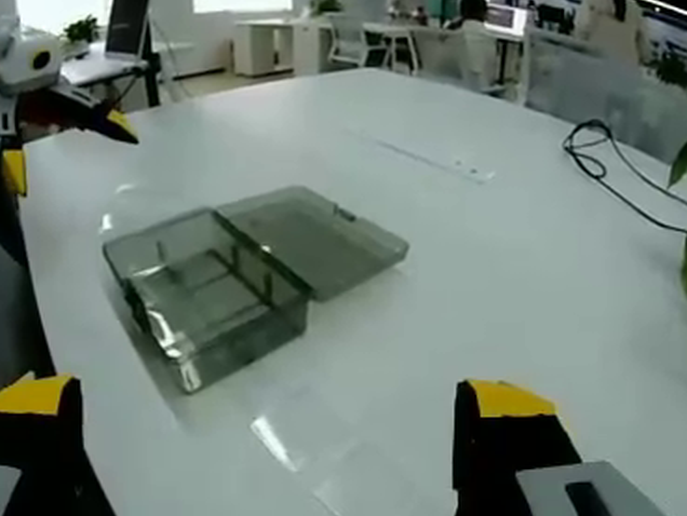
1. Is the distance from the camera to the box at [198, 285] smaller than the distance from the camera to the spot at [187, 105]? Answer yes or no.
Yes.
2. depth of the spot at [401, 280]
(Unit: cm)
37.0
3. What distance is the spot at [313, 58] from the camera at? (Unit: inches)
143.4
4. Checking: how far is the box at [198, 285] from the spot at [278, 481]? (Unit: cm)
19.7
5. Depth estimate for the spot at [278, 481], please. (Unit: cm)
20.8
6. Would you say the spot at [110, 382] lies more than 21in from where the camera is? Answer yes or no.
No.
